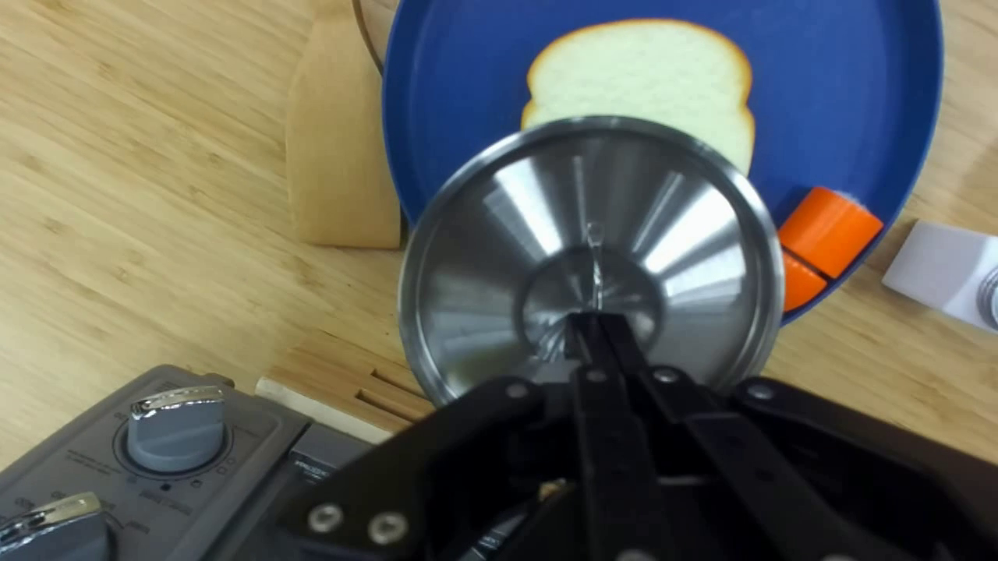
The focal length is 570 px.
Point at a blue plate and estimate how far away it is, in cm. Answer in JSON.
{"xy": [460, 86], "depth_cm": 28.5}
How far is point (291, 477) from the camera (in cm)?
25.0
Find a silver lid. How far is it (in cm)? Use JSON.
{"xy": [685, 241], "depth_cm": 17.3}
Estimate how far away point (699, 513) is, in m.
0.09
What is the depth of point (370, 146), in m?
0.29
